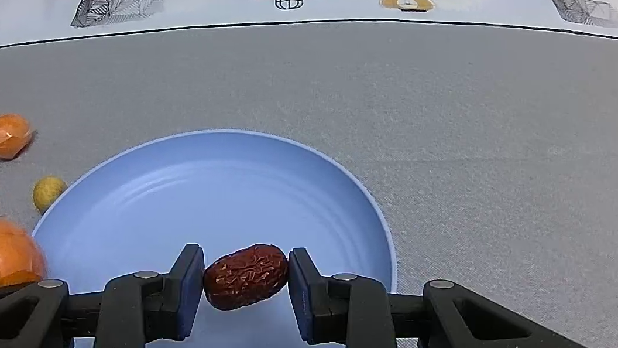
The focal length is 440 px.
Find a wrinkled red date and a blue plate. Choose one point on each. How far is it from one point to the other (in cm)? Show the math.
Wrinkled red date: at (249, 275), depth ≈ 13.7 cm
Blue plate: at (226, 191), depth ≈ 27.6 cm
Difference in the image plane ≈ 2.1 cm
Depth difference = 27.6 - 13.7 = 13.9 cm
Straight-line distance = sqrt(difference in the image plane^2 + depth difference^2) = sqrt(2.1^2 + 13.9^2) = 14.1 cm
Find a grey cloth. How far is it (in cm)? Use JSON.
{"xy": [538, 170], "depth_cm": 26.4}
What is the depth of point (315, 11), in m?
0.465
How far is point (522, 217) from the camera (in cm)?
23.7
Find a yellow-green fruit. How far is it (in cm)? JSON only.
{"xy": [47, 188], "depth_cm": 27.2}
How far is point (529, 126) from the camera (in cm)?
29.8
